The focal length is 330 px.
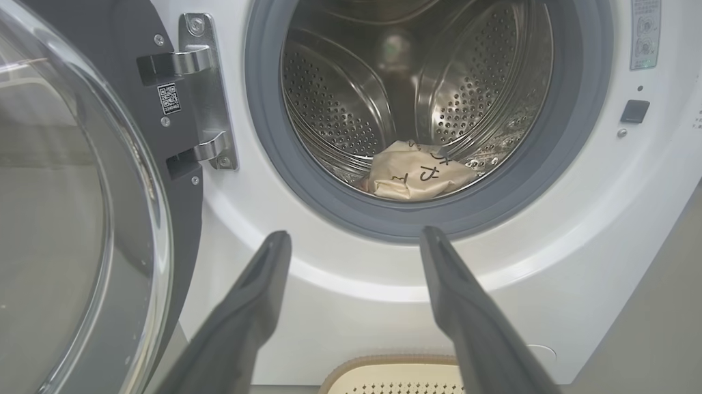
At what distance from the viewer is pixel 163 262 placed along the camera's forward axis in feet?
0.624

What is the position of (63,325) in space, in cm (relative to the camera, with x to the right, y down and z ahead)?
(-19.3, 8.6, 22.1)

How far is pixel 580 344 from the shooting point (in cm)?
46.2

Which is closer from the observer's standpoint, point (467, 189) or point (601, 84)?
point (601, 84)

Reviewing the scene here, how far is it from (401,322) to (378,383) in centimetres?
10.3

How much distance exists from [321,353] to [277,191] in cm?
27.0

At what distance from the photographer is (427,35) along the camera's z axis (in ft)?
2.040

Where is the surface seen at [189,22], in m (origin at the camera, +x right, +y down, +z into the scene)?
(-0.139, -0.151, 0.289)

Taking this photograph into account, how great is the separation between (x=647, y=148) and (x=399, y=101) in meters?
0.444

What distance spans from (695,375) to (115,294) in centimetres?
89.9

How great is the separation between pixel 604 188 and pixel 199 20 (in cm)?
43.8

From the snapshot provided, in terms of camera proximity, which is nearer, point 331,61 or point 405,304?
point 405,304

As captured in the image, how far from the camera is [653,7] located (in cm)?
26.0

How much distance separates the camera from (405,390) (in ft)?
1.556

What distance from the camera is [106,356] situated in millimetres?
237

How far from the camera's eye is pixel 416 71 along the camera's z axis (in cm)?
65.4

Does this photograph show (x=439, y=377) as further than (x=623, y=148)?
Yes

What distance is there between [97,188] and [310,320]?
323 mm

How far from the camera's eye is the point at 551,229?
0.380 meters

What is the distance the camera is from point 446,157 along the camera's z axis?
0.490m

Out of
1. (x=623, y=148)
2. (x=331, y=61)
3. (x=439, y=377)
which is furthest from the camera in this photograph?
(x=331, y=61)

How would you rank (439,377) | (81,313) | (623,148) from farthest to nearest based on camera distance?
(439,377) → (623,148) → (81,313)

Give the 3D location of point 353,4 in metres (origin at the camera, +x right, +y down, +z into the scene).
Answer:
(0.005, -0.352, 0.604)
